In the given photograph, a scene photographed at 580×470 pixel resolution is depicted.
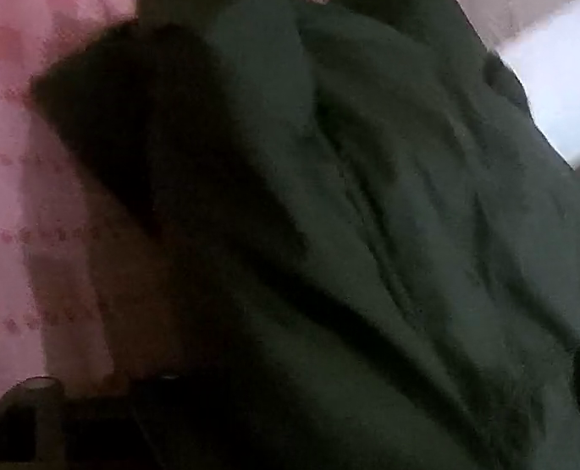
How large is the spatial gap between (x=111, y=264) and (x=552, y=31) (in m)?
0.695

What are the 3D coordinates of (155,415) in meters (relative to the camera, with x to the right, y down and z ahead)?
(-0.022, 0.027, 0.093)

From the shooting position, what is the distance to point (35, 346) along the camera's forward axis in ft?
0.376

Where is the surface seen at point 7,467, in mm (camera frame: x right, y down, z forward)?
(-39, 30, 73)

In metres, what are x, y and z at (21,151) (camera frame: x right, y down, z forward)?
(-0.063, -0.018, 0.136)

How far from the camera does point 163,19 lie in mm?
119

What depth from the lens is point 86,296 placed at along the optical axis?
13.1 cm

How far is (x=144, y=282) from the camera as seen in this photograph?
5.77 inches

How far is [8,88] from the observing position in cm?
14.0

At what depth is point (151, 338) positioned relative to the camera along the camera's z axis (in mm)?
139

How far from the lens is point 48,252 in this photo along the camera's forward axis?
128 millimetres

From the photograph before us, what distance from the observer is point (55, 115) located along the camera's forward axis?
0.148 meters

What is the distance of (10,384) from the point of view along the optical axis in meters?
0.106
